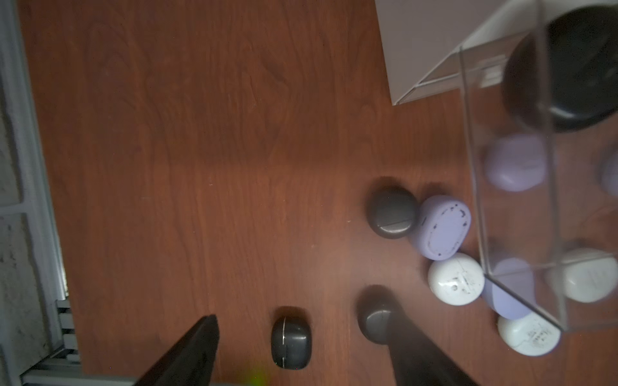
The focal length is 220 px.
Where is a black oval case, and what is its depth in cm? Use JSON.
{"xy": [290, 337], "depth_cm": 23.1}
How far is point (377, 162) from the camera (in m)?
0.221
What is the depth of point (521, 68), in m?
0.100
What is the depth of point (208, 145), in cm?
23.3
